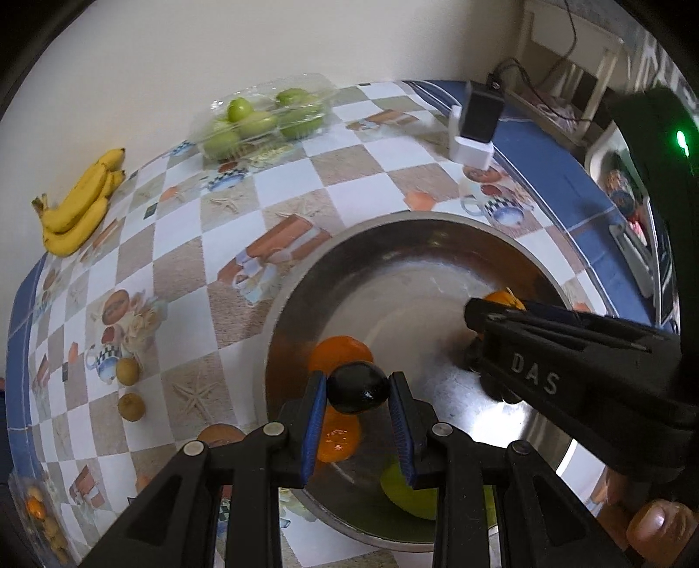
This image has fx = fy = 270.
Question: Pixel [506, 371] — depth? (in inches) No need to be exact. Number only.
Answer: 3

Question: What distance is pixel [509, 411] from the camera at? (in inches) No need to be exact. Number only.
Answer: 7

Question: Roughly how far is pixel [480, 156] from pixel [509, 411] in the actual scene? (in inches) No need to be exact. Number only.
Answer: 10

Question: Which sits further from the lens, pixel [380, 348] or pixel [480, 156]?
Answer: pixel [480, 156]

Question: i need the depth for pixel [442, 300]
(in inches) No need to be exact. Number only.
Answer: 8

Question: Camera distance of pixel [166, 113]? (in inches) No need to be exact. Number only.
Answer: 10

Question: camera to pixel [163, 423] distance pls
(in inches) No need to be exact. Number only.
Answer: 7

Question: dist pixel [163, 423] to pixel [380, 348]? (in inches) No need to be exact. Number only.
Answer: 8

